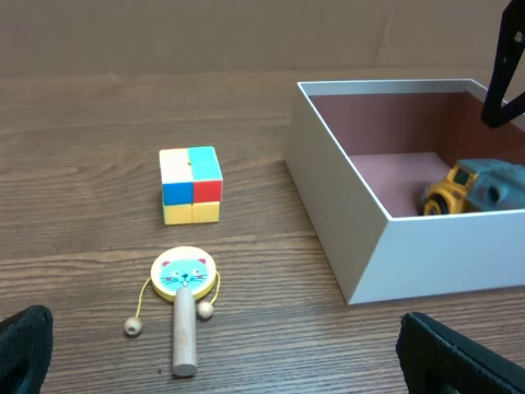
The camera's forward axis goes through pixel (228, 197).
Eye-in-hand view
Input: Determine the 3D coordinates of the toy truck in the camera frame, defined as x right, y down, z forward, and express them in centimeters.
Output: (20.4, -1.1, 27.6)
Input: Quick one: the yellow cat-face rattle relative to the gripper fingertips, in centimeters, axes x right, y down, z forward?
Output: (-3.1, 2.6, 17.1)
